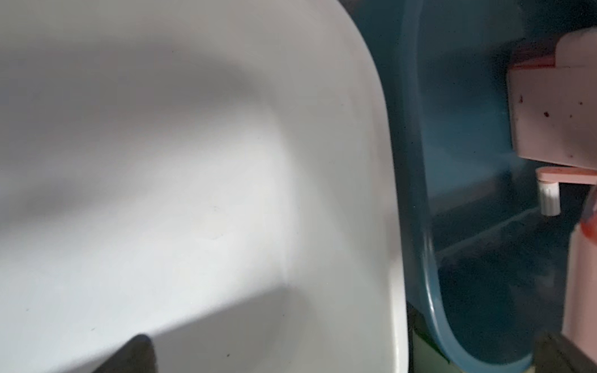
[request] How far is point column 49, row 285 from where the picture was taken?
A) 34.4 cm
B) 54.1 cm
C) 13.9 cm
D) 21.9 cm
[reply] C
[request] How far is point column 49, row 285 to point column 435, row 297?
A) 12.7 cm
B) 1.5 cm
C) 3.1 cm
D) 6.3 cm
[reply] A
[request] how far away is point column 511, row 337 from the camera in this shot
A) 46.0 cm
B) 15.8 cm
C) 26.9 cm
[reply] B
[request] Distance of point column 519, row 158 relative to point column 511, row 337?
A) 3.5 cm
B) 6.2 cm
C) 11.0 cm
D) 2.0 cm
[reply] C
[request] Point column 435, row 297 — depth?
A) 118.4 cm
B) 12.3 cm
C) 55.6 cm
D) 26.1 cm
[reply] B
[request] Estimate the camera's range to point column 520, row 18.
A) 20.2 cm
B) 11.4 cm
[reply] A
